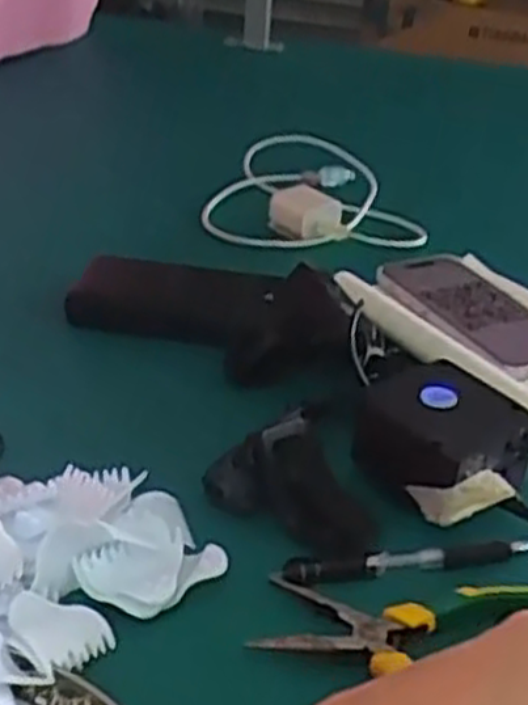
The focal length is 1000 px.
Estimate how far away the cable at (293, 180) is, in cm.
93.2
